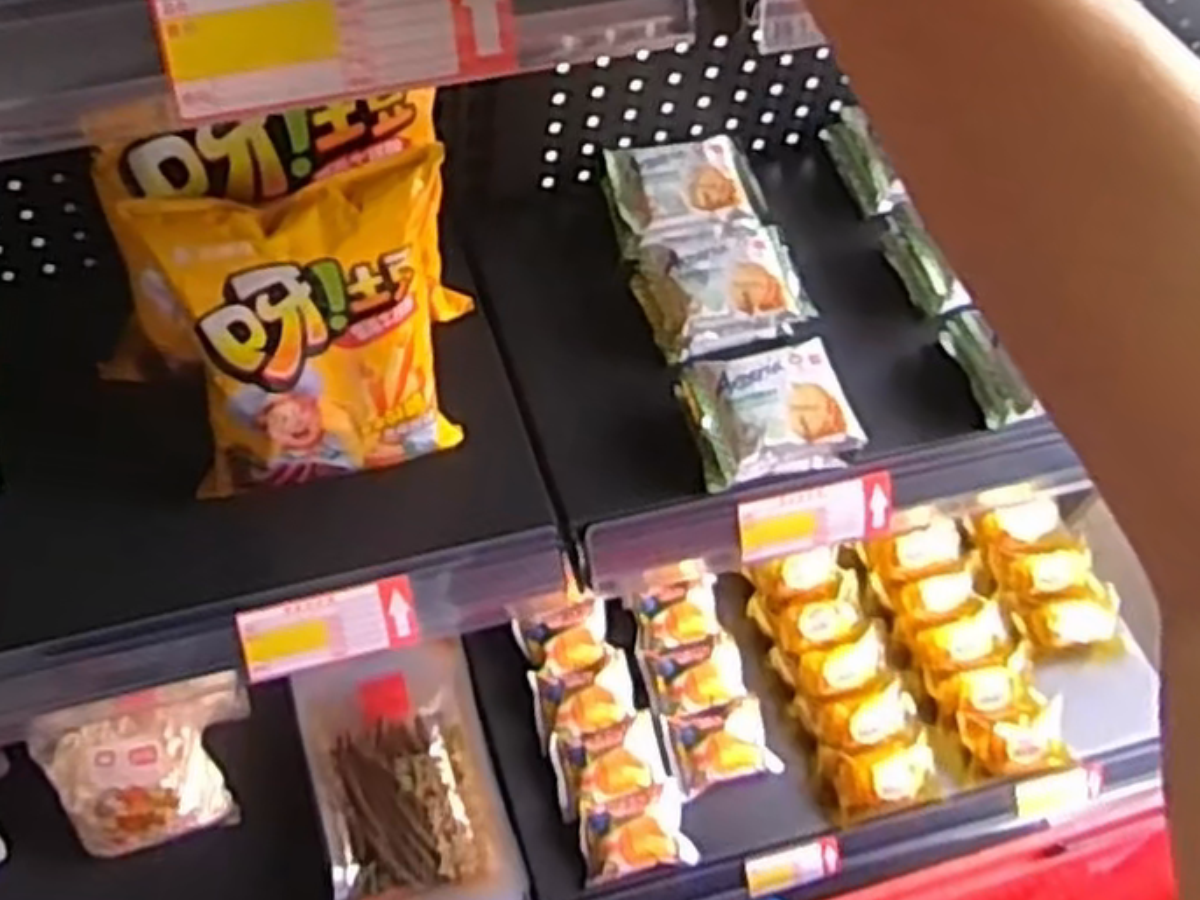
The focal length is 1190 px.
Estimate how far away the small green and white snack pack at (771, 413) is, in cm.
69.2
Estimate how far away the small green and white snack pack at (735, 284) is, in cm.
73.9
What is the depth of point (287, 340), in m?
0.583
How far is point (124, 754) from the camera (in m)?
1.035
